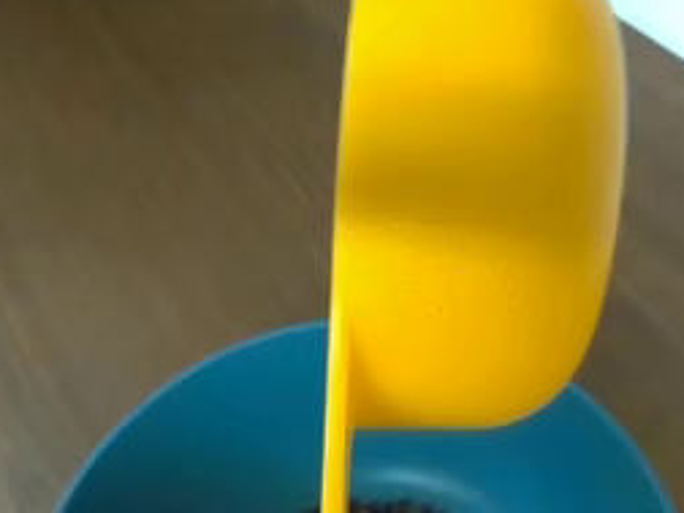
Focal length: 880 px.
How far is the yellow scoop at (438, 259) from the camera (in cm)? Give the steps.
Real size ≈ 3.0 cm
Edges: (335, 253), (605, 271)
Size in pixels = √((605 - 335)² + (271 - 253)²) = 271 px
Depth = focal length · real size / size in pixels = 880 · 3.0 / 271 = 9.7 cm
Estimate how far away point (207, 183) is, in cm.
48.3
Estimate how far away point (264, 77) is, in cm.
54.5
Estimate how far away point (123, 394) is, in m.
0.394
